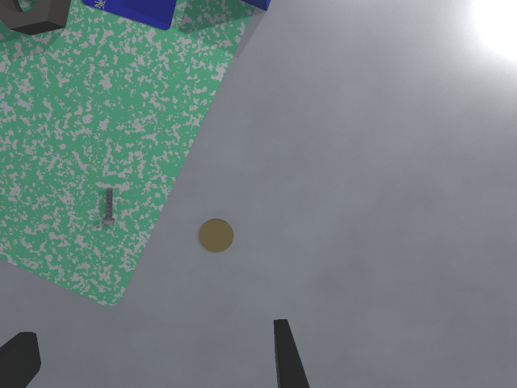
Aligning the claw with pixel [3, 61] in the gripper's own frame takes 11.5cm to the left and 12.1cm up.
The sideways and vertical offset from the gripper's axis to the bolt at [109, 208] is 5.6cm to the left and 2.9cm up.
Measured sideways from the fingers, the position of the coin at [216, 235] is 1.3cm to the right.
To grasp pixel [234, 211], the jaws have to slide right.
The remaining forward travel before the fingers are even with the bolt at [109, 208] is 10.9cm.
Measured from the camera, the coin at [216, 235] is 25.9cm away.
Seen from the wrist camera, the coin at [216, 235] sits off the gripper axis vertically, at 1.0cm up.
